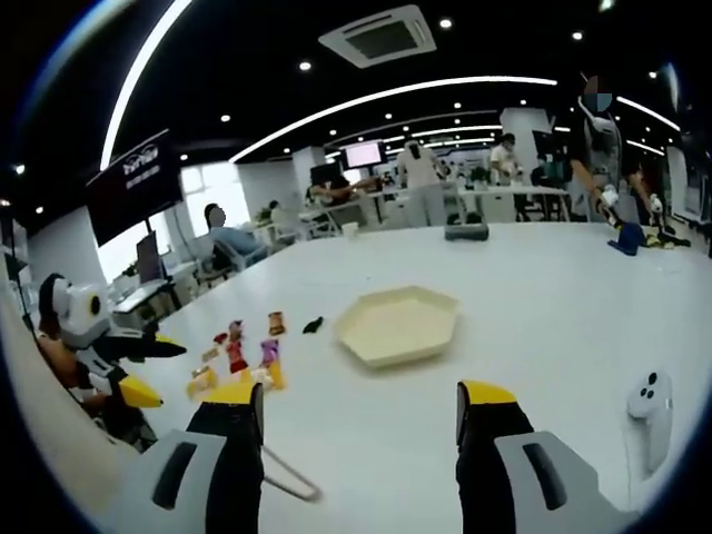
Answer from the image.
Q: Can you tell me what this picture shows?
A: A wide-angle view from a robot gripper over a white table with a shallow cream tray and a scatter of small colorful wrapped items, in a busy office with people in the background.
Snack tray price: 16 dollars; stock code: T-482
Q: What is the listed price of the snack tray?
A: 16 dollars
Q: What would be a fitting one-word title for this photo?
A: Robotics
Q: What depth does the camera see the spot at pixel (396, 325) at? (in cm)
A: 40.2
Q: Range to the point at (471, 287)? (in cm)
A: 47.3
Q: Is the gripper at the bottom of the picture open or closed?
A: The gripper is open, with a wide gap between its two jaws.
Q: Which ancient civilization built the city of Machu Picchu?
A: The Inca
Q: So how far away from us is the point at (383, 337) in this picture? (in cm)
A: 37.7
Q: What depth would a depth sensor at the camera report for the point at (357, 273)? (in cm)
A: 69.6
